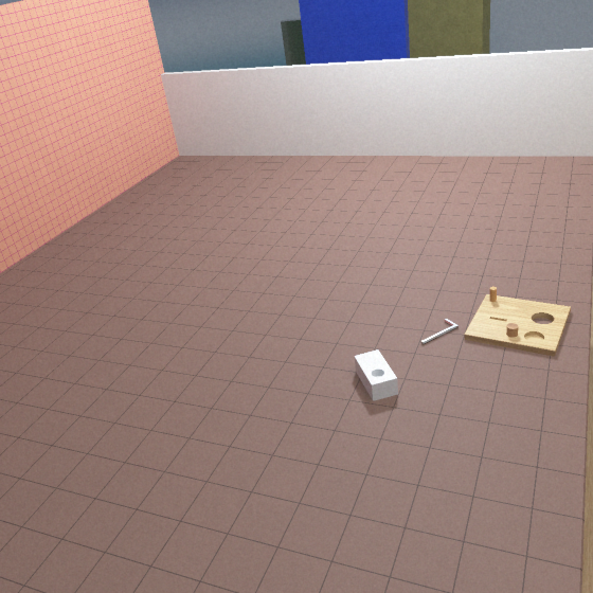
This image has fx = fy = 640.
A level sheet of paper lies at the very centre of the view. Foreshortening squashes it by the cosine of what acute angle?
60°.
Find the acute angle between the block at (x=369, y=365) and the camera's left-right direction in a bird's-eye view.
76°.
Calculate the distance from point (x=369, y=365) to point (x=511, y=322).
23.4 cm.
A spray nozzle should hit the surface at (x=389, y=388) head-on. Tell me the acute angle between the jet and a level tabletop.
0°.
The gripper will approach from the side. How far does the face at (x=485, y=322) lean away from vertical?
89°.
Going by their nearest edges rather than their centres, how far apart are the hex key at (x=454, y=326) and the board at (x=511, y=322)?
1.6 cm.
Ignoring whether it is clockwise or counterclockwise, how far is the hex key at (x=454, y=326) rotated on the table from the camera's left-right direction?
30°.
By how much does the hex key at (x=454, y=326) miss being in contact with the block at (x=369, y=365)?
7.6 cm.
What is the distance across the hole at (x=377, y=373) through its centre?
1.8 cm.
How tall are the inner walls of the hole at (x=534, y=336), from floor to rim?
0.6 cm.
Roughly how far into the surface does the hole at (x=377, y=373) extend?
1.2 cm.
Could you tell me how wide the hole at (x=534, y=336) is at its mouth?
2.7 cm.
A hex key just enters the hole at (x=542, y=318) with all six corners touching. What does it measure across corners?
3.1 cm.
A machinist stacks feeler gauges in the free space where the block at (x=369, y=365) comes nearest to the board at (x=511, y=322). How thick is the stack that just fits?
13.3 cm.
